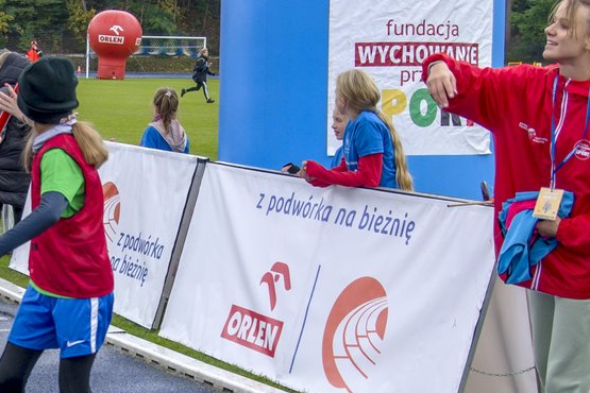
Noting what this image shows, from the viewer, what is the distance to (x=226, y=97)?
11837 millimetres

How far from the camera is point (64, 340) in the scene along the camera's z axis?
5095 millimetres

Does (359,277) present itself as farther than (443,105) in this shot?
Yes

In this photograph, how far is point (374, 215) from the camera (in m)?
7.11

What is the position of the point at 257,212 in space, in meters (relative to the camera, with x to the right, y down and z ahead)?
(-0.25, 0.11, 8.10)

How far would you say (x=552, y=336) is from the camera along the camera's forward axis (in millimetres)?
5340

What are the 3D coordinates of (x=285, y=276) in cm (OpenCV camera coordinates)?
(-6, 52, 768)

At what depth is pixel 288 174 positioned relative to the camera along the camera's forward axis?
793 centimetres

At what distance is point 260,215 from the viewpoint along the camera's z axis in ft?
26.5

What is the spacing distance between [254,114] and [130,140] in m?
13.1

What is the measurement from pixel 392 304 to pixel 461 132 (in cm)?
476

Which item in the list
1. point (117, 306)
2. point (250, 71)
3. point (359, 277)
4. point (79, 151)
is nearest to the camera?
point (79, 151)

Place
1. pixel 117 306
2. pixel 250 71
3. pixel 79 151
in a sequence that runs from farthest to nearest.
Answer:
1. pixel 250 71
2. pixel 117 306
3. pixel 79 151

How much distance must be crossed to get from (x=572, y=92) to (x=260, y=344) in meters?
3.27

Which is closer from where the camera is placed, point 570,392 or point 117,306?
point 570,392

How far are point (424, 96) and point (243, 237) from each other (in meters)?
3.55

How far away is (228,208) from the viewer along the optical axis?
27.5ft

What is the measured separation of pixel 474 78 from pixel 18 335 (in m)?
2.29

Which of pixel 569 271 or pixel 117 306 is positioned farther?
pixel 117 306

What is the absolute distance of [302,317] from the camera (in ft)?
24.6

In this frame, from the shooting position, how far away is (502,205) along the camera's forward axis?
215 inches

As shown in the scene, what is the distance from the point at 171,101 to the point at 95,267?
18.6ft

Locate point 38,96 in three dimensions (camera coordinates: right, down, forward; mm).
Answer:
(-1096, -431, 5065)
